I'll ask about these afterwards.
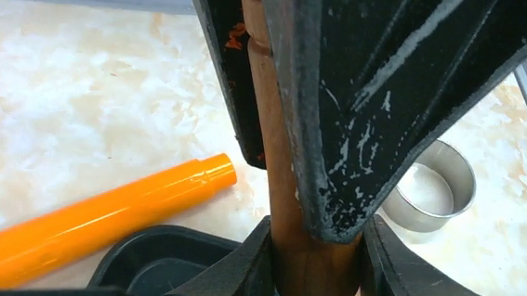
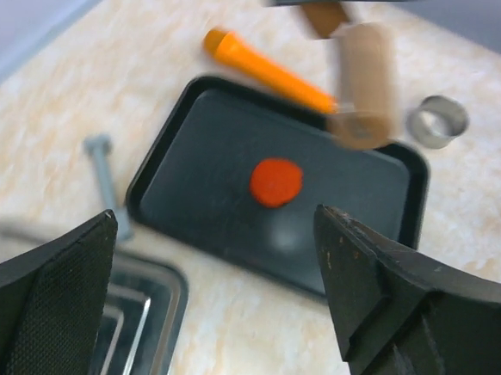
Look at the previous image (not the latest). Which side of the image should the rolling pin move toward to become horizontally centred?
right
